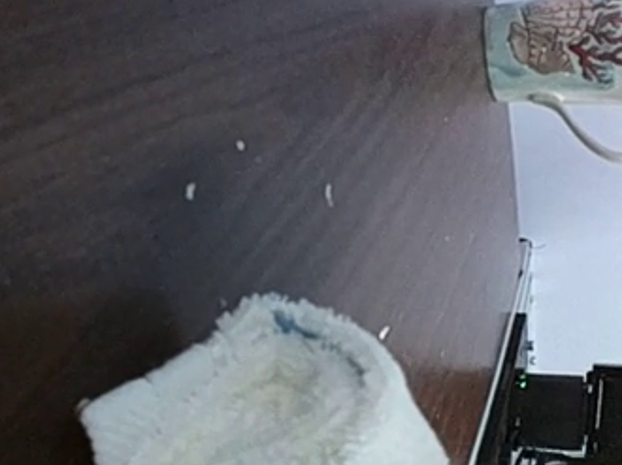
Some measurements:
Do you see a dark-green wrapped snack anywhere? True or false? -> False.
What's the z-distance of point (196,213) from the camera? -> Approximately 0.126 metres.
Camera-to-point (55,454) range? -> Approximately 0.091 metres.
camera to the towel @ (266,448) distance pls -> Approximately 0.090 metres.
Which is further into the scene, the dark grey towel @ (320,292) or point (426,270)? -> Dark grey towel not visible.
